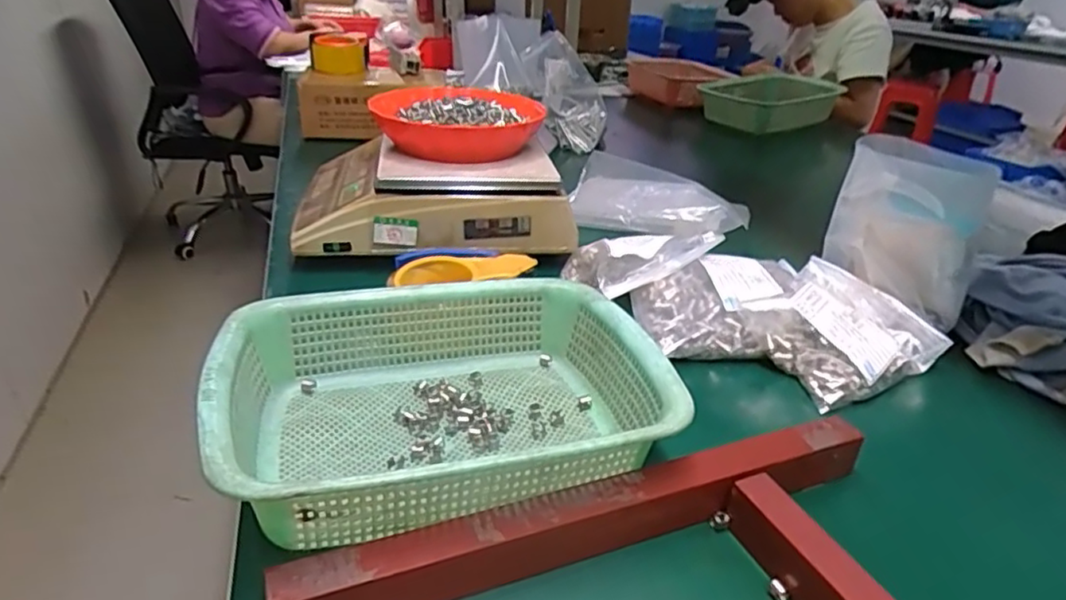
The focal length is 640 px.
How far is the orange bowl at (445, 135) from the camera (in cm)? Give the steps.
Edges: (367, 106), (545, 117)
True span ≈ 22.1 cm
Span in the image = √((545 − 367)² + (117 − 106)²) = 178 px
Distance from the camera = focal length × true span / span in the image = 640 × 22.1 / 178 = 79.5 cm
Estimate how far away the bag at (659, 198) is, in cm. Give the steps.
Edges: (579, 177), (748, 227)
True span ≈ 24.9 cm
Span in the image = √((748 − 579)² + (227 − 177)²) = 176 px
Distance from the camera = focal length × true span / span in the image = 640 × 24.9 / 176 = 90.5 cm
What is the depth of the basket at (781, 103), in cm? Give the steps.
Edges: (703, 109), (846, 90)
True span ≈ 33.0 cm
Span in the image = √((846 − 703)² + (109 − 90)²) = 144 px
Distance from the camera = focal length × true span / span in the image = 640 × 33.0 / 144 = 146.7 cm
